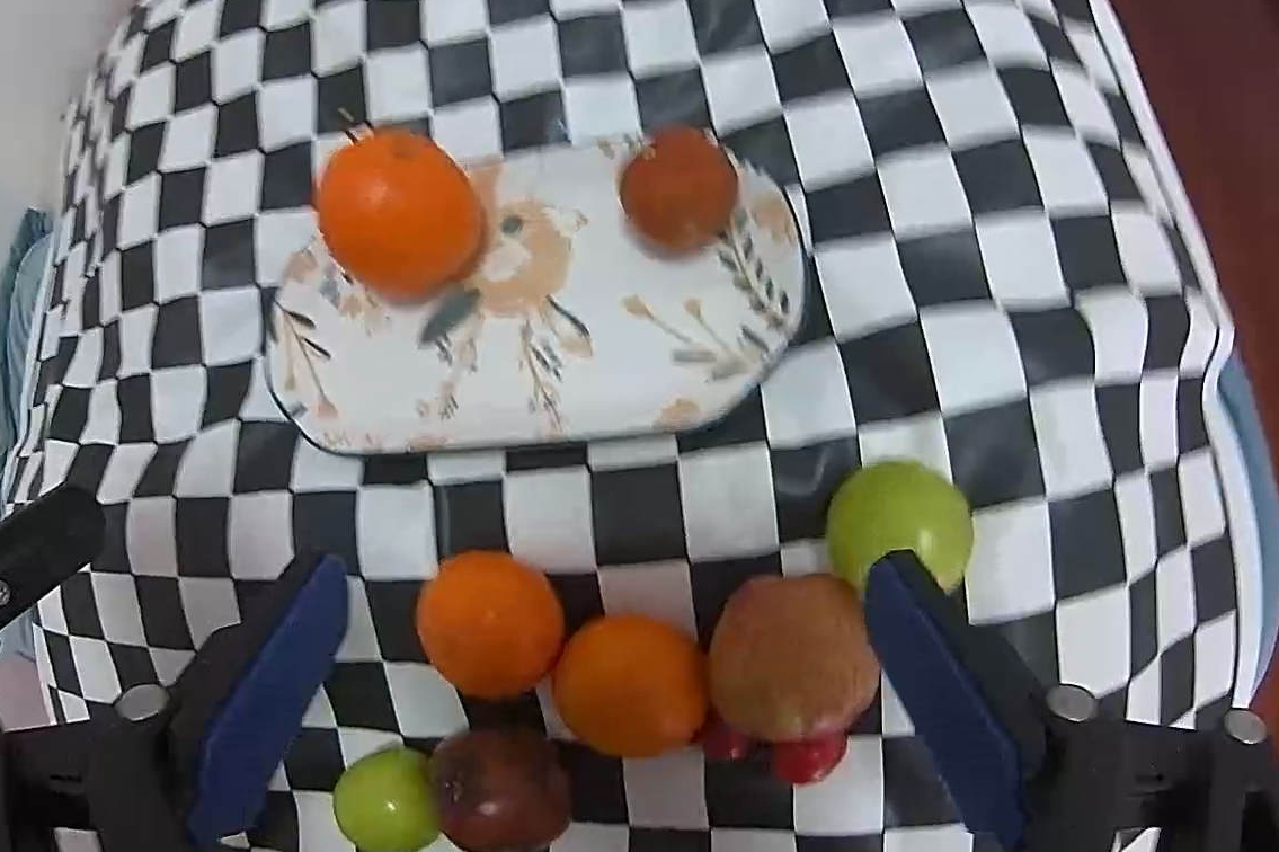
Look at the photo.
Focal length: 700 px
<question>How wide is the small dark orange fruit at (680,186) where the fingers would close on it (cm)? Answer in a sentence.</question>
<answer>From the image, the width of the small dark orange fruit at (680,186) is estimated at 5.5cm.</answer>
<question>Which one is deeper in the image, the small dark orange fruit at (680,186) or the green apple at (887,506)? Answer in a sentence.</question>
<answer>Between the green apple at (887,506) and the small dark orange fruit at (680,186), the object deeper in the scene is the small dark orange fruit.</answer>
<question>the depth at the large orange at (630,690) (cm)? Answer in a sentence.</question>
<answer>The distance from the camera to the large orange at (630,690) is 24.4cm.</answer>
